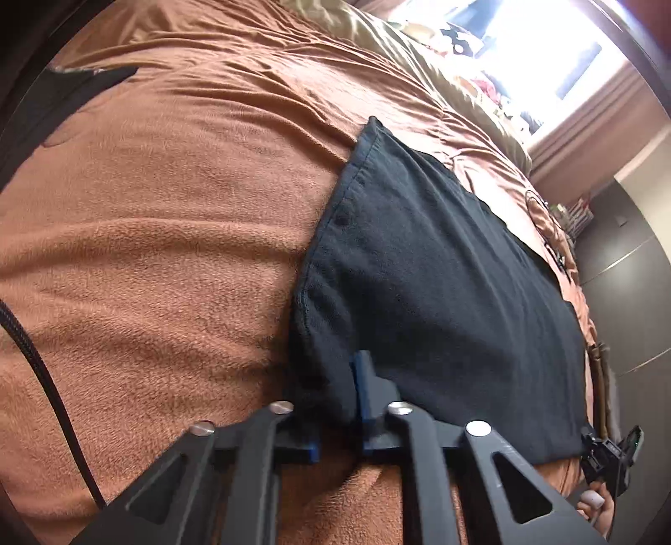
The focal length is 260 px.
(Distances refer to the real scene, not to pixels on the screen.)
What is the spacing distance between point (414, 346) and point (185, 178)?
0.531 feet

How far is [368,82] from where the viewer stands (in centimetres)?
42.3

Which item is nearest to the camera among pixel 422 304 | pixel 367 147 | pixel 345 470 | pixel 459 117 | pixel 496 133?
pixel 345 470

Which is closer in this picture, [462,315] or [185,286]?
[185,286]

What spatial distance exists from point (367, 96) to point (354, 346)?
1.574 ft

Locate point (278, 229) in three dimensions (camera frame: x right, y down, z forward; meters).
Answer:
(-0.032, -0.034, 0.135)

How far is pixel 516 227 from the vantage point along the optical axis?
42.9 centimetres

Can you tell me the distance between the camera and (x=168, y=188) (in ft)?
0.374

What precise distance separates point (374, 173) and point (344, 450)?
0.191 m

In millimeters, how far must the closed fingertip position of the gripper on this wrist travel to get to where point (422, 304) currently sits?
59

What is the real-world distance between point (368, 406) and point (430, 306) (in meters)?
0.085

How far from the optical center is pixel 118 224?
0.290ft

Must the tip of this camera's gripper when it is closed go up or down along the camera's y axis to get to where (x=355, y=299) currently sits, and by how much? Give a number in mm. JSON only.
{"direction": "up", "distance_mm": 31}

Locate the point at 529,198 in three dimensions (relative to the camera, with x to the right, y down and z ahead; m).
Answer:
(0.593, -0.291, 0.602)

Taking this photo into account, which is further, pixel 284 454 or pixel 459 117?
pixel 459 117

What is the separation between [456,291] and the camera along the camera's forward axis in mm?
169

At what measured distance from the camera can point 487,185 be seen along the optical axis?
1.485ft

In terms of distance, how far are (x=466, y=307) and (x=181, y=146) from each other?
8.79 inches

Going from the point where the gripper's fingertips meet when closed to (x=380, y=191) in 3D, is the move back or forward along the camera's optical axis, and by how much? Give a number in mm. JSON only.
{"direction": "forward", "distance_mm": 52}

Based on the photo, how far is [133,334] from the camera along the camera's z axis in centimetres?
7.7

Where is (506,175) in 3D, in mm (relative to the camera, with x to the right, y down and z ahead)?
(482, -331, 569)

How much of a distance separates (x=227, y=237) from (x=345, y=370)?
8.3 centimetres

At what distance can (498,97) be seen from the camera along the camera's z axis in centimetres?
104.9

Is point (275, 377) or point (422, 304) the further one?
point (422, 304)

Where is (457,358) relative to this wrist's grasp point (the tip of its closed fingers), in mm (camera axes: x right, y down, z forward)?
(75, 6, 16)

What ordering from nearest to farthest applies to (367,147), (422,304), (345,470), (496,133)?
(345,470), (422,304), (367,147), (496,133)

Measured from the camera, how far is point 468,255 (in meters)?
0.198
